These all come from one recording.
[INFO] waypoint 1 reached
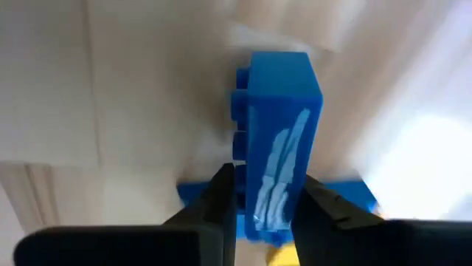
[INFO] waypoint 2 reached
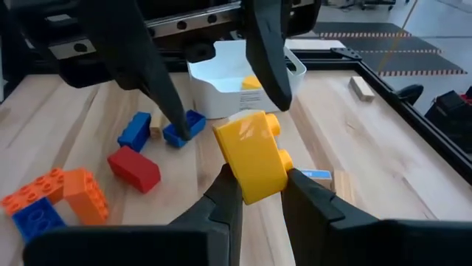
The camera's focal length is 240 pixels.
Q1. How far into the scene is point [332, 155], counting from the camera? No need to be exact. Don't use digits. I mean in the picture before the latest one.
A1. fourteen centimetres

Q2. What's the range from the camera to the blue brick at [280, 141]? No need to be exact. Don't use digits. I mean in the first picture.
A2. seven centimetres

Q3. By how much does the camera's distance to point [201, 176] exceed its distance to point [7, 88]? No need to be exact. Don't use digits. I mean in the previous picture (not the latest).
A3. five centimetres

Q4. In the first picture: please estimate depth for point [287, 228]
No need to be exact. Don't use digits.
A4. nine centimetres

